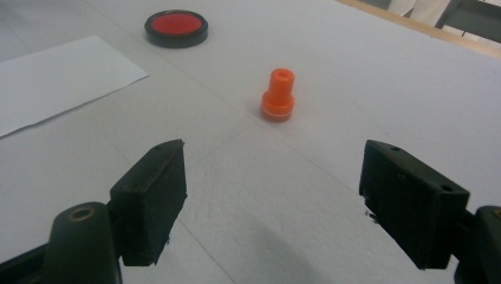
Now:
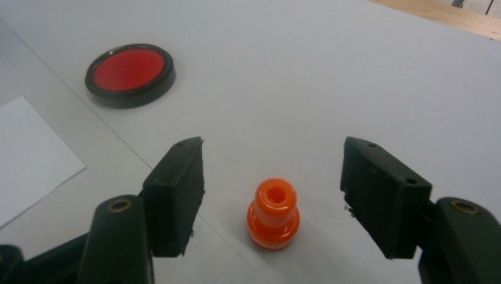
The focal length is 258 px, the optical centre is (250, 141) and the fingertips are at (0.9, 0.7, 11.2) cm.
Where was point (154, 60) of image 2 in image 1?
[196, 21]
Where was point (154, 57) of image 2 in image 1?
[195, 20]
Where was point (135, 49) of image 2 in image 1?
[183, 13]
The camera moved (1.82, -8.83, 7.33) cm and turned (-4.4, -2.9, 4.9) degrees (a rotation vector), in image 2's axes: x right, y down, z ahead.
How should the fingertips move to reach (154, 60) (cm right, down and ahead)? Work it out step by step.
Same point in image 1: (196, 21)
Lens distortion: small
With the camera's turn undone = (196, 21) rotated by (4.4, 2.9, -4.9) degrees = (196, 2)
Shift in y = 2 − 60 = -58 px
Pixels from centre = 2 − 141 = -139 px
Depth = (focal length × move down − pixels from centre × move ahead) ÷ shift = (258 × (-8.83) − (-139) × 7.33) ÷ (-58) = (-2278.14 − (-1018.87)) ÷ (-58) = -1259.27 ÷ (-58) = 21.7 cm
Right of the camera = (x − centre x) × depth ÷ focal length = (154 − 250) × 21.7 ÷ 258 = -8.1 cm
Down from the camera = (y − centre y) × depth ÷ focal length = (60 − 141) × 21.7 ÷ 258 = -6.8 cm
From the fingertips = (right, down, depth) − fingertips = (-8.1, -6.8, 21.7) − (0.9, 0.7, 11.2) = (-9.0, -7.5, 10.5) cm
If I closed now, would that point be between the fingertips? no
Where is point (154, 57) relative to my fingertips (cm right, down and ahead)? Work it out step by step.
Same point in image 1: (195, 20)
Lens distortion: small
With the camera's turn undone = (195, 20) rotated by (4.4, 2.9, -4.9) degrees = (195, 1)
Shift in y = 1 − 57 = -56 px
Pixels from centre = 1 − 141 = -140 px
Depth = (focal length × move down − pixels from centre × move ahead) ÷ shift = (258 × (-8.83) − (-140) × 7.33) ÷ (-56) = (-2278.14 − (-1026.2)) ÷ (-56) = -1251.94 ÷ (-56) = 22.4 cm
Right of the camera = (x − centre x) × depth ÷ focal length = (154 − 250) × 22.4 ÷ 258 = -8.3 cm
Down from the camera = (y − centre y) × depth ÷ focal length = (57 − 141) × 22.4 ÷ 258 = -7.3 cm
From the fingertips = (right, down, depth) − fingertips = (-8.3, -7.3, 22.4) − (0.9, 0.7, 11.2) = (-9.2, -8.0, 11.2) cm
If I closed now, would that point be between the fingertips? no
